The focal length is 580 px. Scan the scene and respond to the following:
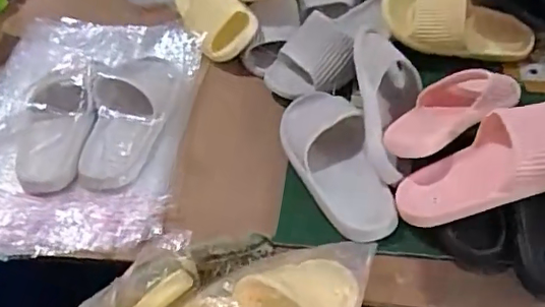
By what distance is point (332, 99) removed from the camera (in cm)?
86.4

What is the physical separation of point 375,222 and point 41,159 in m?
0.48

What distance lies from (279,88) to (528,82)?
399 millimetres

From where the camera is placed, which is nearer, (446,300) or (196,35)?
(446,300)

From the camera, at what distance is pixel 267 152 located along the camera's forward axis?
0.95 meters

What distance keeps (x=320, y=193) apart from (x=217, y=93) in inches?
12.23

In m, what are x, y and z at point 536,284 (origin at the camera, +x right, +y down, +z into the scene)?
(0.311, 0.154, 0.667)

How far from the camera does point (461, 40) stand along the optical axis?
92.0 centimetres

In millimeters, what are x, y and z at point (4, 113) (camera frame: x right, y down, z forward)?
(-408, -60, 905)

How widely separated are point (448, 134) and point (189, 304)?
37.4cm

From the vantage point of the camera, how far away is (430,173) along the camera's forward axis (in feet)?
2.39

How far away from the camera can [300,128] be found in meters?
0.82

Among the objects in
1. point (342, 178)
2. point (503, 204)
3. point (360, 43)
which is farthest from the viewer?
point (360, 43)

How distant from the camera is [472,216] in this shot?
68.1 centimetres

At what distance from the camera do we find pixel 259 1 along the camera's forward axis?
99.9 cm

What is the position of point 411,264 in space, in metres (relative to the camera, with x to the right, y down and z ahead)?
(0.170, 0.137, 0.701)

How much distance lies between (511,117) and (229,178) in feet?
1.48

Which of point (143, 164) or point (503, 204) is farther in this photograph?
point (143, 164)

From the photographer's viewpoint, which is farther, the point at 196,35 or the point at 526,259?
the point at 196,35

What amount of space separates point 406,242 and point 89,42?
0.68 metres

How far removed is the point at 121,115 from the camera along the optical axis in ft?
2.86

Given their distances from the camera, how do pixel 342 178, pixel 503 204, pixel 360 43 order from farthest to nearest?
pixel 360 43 > pixel 342 178 > pixel 503 204

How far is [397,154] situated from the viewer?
2.394ft
